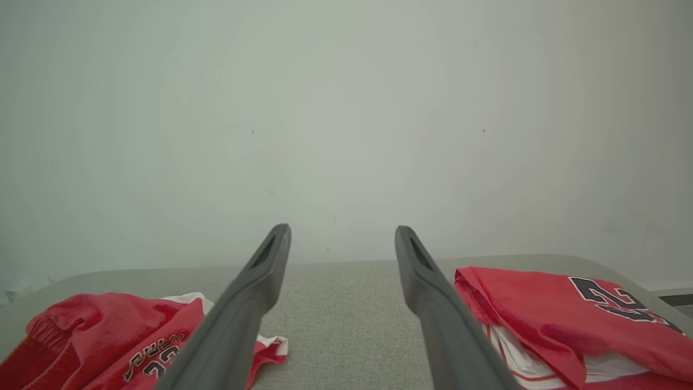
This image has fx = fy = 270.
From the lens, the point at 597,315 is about 25.6 cm away.
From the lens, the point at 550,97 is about 59.7 cm away.
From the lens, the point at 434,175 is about 67.2 cm away.
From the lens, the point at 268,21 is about 60.1 cm away.
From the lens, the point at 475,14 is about 56.5 cm away.
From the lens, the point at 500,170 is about 65.5 cm away.
